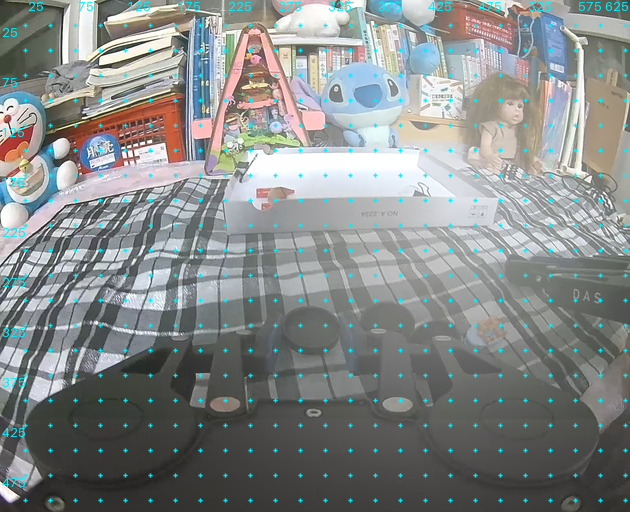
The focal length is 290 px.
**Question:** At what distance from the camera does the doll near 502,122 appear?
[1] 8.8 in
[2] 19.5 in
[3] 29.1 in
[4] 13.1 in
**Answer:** 2

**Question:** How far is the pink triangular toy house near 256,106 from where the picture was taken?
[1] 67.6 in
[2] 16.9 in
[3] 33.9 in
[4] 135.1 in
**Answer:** 2

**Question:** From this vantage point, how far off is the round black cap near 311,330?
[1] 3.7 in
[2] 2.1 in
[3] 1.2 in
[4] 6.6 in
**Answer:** 4

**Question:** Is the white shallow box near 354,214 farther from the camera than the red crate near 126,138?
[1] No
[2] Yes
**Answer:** 1

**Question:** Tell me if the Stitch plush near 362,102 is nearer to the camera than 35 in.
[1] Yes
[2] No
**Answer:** 1

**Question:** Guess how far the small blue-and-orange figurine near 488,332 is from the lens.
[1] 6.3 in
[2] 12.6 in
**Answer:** 1

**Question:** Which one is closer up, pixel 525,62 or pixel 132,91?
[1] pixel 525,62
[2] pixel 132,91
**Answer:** 2

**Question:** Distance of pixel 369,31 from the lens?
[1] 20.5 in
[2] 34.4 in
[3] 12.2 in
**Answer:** 1

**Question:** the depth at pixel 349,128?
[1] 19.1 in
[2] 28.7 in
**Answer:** 1

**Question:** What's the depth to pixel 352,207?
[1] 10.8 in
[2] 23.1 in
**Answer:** 1

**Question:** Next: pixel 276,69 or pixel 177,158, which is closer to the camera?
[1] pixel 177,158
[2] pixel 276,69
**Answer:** 2

